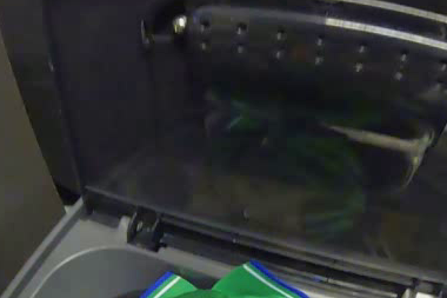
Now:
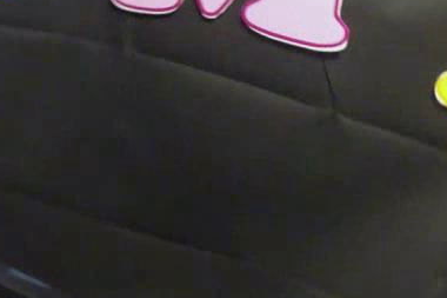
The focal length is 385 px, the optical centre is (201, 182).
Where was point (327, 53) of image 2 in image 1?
out of view
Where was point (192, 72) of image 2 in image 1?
out of view
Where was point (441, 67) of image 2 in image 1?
out of view
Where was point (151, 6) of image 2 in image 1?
out of view
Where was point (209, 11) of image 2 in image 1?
out of view
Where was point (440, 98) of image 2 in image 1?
out of view
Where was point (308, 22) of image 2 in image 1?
out of view
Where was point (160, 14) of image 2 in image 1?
out of view
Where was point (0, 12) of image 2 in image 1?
out of view
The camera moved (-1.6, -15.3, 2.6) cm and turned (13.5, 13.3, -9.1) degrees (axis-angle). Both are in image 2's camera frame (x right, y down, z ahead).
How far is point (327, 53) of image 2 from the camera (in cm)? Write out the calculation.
In image 1: out of view, so can't triangulate
Depth by eye ≈ 50.8 cm
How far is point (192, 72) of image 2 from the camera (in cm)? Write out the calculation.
In image 1: out of view, so can't triangulate
Depth by eye ≈ 56.3 cm
